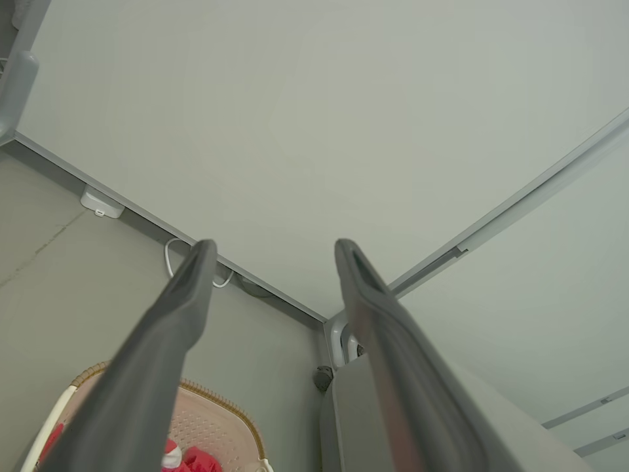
From the lens, the basket at (x=221, y=419) is about 478 mm away.
Of the pair the spot at pixel (x=447, y=277) and the spot at pixel (x=557, y=29), the one farther out is the spot at pixel (x=447, y=277).
The spot at pixel (x=557, y=379) is at a depth of 1246 mm.
In this image, the depth of the spot at pixel (x=327, y=360) is roughly 991 mm.
The depth offset of the spot at pixel (x=578, y=437) relative to the spot at pixel (x=451, y=265) is 406 mm.
Measured from the camera, the spot at pixel (x=479, y=189) is 780 mm away.
The distance of the spot at pixel (x=557, y=29) from the spot at pixel (x=578, y=437) is about 1513 mm.
